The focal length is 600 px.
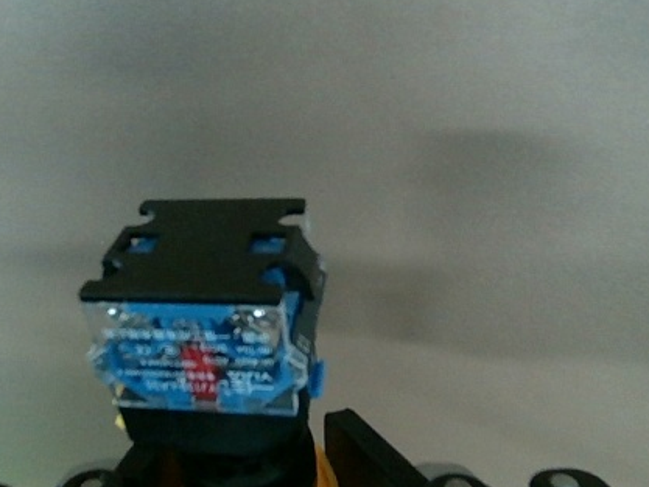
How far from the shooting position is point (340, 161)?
0.668 feet

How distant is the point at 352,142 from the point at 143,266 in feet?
0.38

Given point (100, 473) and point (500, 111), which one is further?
point (500, 111)

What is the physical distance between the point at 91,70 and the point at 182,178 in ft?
0.17

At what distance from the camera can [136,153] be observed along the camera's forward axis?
0.22m

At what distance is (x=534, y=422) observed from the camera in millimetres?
232

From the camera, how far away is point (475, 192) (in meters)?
0.20

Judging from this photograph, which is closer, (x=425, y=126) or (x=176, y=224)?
(x=176, y=224)

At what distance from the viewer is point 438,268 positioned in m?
0.21

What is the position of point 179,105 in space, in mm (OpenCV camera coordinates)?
(-51, -49, 207)

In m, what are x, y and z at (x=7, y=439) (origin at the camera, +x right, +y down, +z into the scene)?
(-0.163, 0.100, 0.307)

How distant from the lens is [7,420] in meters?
0.30

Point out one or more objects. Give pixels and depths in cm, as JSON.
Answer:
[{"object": "button", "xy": [207, 329], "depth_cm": 9.1}]

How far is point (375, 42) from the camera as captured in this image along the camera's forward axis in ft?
0.60

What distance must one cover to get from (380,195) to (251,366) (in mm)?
121

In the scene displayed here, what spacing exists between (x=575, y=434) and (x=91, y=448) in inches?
8.61

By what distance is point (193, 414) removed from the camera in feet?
0.33

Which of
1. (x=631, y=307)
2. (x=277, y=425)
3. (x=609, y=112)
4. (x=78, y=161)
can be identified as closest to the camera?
(x=277, y=425)
